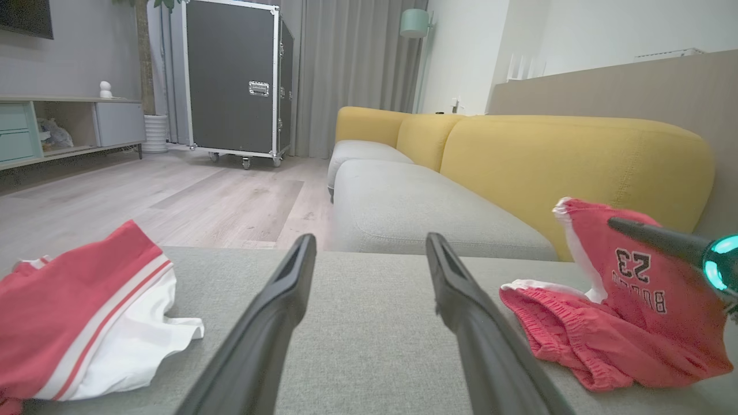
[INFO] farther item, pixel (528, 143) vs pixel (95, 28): Pixel (95, 28).
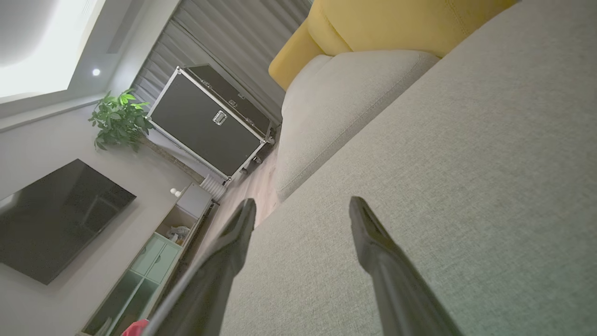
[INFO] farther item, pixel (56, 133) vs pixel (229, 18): Pixel (229, 18).
